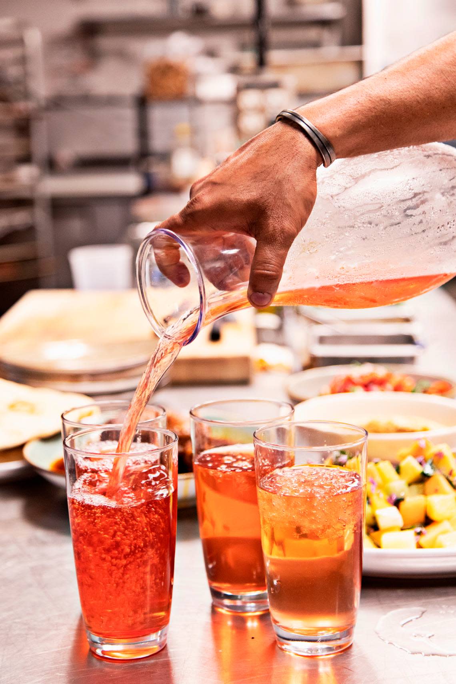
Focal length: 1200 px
Are the camera and the black bangle bracelet at (311,135) separated by more than 50 cm? Return a boolean.
Answer:
true
ok so the glass of red drink at (311,531) and point (435,226), which one is further away from the camera in this shot
Answer in a sentence.
Answer:
Depth comparison of the glass of red drink at (311,531) and point (435,226): the farther is point (435,226).
Report the depth value at the glass rim at (143,289). [cm] Answer in a sentence.
Answer:
The z-distance from the camera to the glass rim at (143,289) is 87.0 cm.
Is it more than 100 cm from the camera to point (315,477)? Return a boolean.
Answer:
false
Quick check: how far is the black bangle bracelet at (311,135) from the glass rim at (143,289)? [cm] Answer in a sentence.
Answer:
In the real scene, the black bangle bracelet at (311,135) and the glass rim at (143,289) are separated by 17.1 cm, point to point.
Work out which of point (254,179) and point (376,177) is closer to the camera. Answer in a sentence.
Answer:
Weighing point (254,179) against point (376,177) for camera distance, the nearer is point (254,179).
